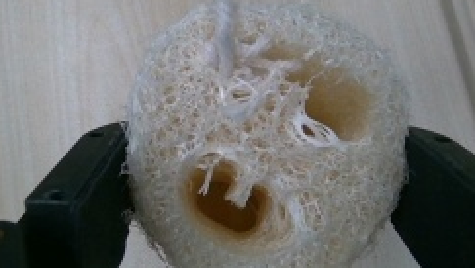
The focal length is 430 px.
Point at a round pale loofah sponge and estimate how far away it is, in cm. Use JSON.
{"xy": [268, 108], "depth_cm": 7.2}
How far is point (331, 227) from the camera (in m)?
0.07
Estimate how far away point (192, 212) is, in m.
0.07
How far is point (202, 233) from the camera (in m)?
0.07
